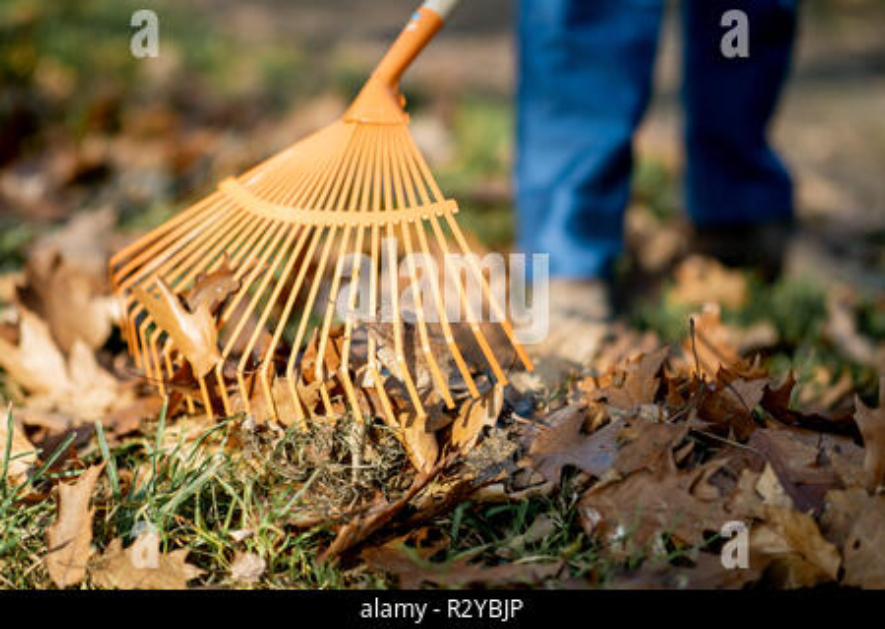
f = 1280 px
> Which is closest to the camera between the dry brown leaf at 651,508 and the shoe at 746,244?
dry brown leaf
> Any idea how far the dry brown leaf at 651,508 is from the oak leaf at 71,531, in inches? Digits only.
20
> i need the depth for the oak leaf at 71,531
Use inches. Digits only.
45
